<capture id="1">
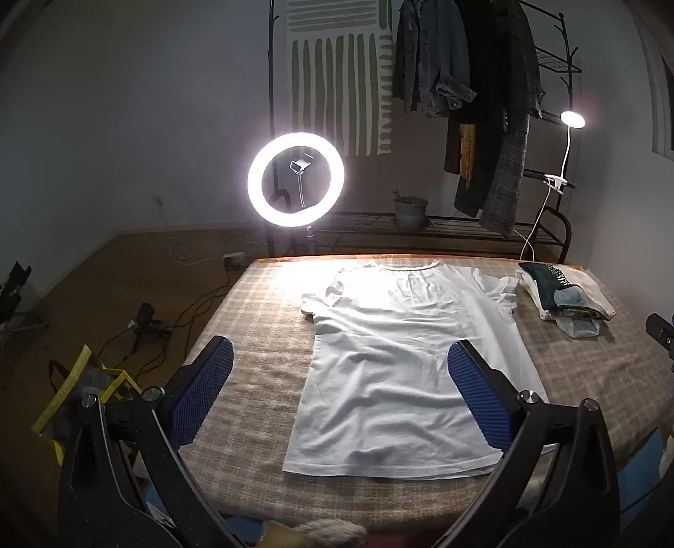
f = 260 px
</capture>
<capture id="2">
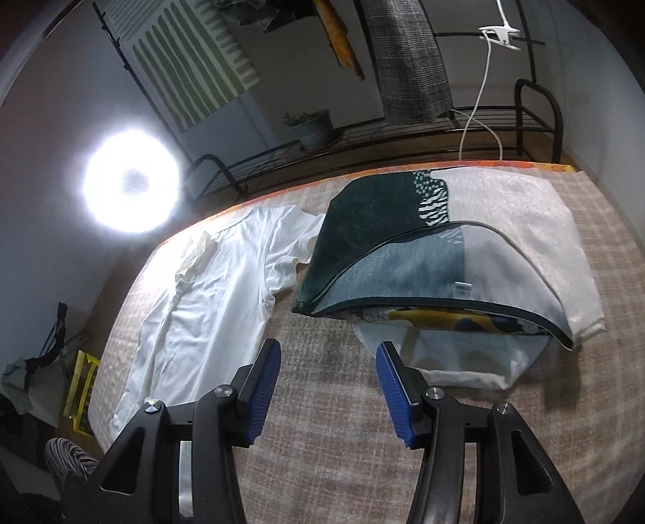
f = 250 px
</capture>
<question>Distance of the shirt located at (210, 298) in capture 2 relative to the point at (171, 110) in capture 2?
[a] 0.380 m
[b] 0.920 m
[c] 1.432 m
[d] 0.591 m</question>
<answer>[b] 0.920 m</answer>
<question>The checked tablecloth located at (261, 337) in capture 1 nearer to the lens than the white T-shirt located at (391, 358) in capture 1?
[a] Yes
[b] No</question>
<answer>[b] No</answer>
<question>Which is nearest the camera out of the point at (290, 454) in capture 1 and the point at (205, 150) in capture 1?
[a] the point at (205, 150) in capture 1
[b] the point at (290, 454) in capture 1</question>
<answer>[b] the point at (290, 454) in capture 1</answer>
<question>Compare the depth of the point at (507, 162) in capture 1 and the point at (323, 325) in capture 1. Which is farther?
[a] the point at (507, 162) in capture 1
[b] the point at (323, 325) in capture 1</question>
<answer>[a] the point at (507, 162) in capture 1</answer>
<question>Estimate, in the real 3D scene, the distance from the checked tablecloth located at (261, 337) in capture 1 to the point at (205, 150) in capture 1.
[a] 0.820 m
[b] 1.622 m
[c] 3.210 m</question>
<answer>[b] 1.622 m</answer>
